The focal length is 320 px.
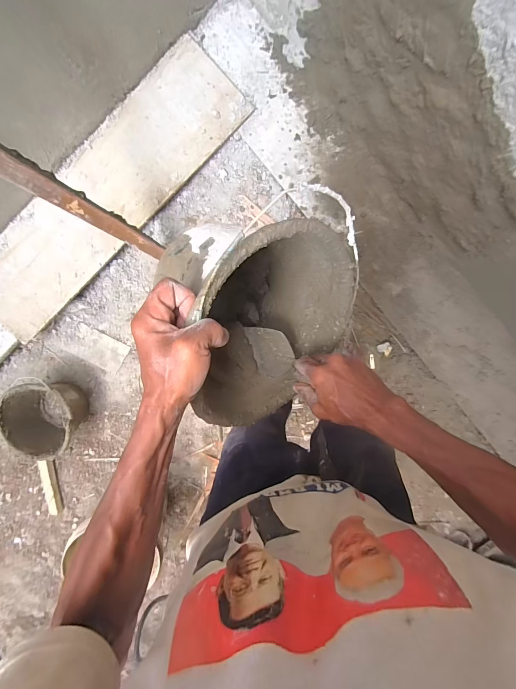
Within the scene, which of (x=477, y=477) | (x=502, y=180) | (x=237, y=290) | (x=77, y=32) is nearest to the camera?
(x=477, y=477)

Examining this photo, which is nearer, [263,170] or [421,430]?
[421,430]

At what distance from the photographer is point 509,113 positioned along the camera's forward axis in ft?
2.203

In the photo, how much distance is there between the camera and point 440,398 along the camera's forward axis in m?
1.319

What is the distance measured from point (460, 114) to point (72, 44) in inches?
42.03

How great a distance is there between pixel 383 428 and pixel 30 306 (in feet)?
4.659

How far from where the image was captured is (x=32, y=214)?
1.226 metres

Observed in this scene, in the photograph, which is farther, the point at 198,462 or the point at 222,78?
the point at 198,462

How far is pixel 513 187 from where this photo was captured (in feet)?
2.500

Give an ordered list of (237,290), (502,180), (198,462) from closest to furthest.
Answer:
(237,290) → (502,180) → (198,462)

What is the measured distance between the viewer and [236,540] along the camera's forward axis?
279mm

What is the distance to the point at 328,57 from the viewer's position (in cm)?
95.7

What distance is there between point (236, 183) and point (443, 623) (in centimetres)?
136.5

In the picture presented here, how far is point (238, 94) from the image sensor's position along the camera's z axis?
3.823 ft

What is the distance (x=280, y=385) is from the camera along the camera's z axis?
536 mm

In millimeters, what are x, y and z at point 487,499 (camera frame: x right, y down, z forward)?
(230, 156, 322)

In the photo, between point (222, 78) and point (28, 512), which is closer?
point (222, 78)

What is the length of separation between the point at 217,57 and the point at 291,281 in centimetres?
115.2

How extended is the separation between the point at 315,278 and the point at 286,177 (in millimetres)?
908

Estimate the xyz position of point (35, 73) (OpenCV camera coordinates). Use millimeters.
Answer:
(-629, -766, 907)

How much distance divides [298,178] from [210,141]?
13.86 inches

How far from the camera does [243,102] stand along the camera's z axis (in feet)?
3.850

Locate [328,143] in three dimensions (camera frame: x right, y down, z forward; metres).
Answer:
(0.258, -0.733, 1.174)
